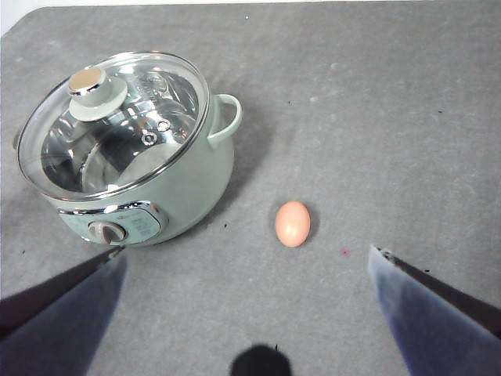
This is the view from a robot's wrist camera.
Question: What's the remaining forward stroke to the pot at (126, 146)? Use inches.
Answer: 15.6 inches

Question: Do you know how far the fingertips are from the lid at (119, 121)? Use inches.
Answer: 16.9 inches

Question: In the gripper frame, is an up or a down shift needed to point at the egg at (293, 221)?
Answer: down

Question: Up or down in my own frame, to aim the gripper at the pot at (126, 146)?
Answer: down

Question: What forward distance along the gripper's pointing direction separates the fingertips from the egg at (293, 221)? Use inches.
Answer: 10.2 inches

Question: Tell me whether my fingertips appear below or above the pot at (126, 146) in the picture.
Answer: below

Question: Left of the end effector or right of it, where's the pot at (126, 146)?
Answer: left

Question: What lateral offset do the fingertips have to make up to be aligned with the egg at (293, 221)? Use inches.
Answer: right: 1.7 inches

